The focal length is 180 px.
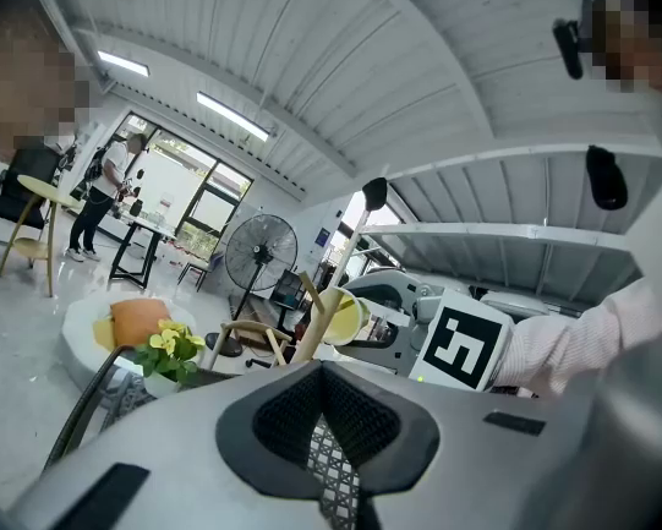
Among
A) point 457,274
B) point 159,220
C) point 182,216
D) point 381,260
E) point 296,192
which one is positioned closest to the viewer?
point 457,274

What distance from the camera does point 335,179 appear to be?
3186 millimetres

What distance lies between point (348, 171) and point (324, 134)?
0.642m

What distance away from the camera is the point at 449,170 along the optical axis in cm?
88.8

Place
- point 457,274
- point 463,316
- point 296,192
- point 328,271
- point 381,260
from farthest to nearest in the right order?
1. point 381,260
2. point 328,271
3. point 296,192
4. point 457,274
5. point 463,316

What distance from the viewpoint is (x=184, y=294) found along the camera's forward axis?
222.3 cm

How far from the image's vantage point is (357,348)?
0.213m

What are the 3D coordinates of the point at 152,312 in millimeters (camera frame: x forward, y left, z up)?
(818, 1084, -284)

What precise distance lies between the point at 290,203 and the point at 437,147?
3.225 metres

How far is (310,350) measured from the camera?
19.8cm

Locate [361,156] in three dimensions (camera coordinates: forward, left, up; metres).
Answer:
(2.444, -0.452, 1.563)

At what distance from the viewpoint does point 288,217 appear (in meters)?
4.115

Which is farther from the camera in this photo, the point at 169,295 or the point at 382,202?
the point at 169,295

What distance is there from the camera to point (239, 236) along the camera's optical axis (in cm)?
165.7

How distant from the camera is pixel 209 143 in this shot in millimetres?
3050

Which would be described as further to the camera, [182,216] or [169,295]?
[182,216]

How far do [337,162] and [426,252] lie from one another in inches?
82.66

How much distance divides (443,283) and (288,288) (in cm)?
365.5

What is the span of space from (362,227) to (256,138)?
10.213 feet

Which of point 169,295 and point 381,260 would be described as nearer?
point 169,295

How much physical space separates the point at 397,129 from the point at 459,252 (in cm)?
173.2

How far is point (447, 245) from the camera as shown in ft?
2.800

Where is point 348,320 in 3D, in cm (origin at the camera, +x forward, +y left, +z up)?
(23.2, -2.3, -7.1)
